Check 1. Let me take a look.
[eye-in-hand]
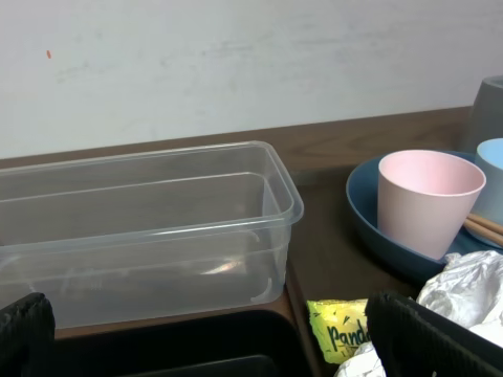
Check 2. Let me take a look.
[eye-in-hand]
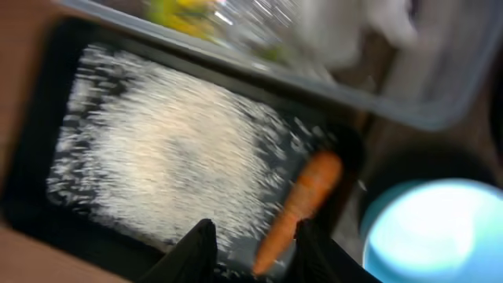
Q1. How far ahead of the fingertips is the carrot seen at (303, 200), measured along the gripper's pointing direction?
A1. 96 mm

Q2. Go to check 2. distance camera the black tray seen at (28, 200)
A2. 241 mm

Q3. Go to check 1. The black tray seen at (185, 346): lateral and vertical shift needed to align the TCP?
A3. left 16 mm, down 140 mm

